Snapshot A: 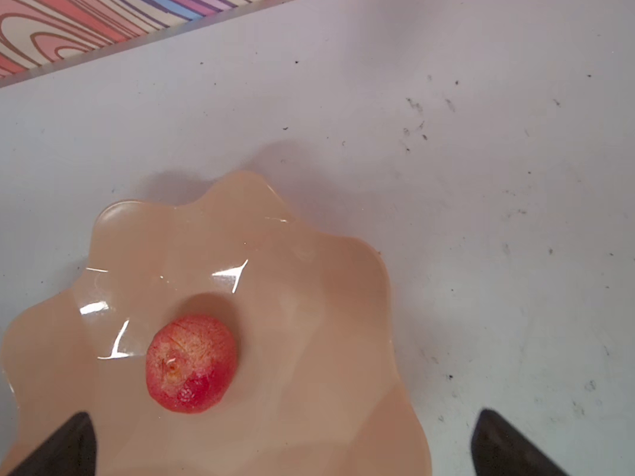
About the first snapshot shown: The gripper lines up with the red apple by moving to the left.
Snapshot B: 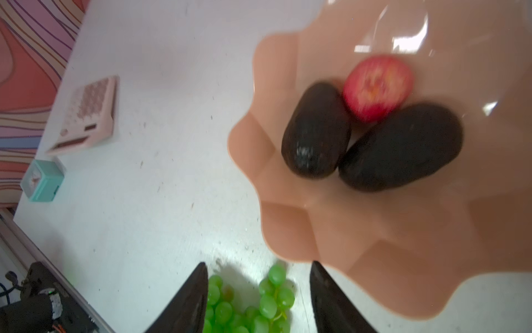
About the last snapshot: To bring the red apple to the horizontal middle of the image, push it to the left.
